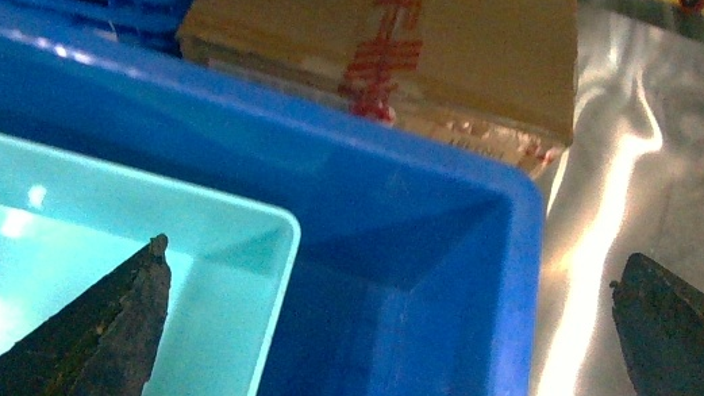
The camera sees the blue box seen at (399, 354) at a depth of 36.2 cm.
You point straight at the blue box seen at (399, 354) after moving 2.5 cm right and 23.6 cm down.
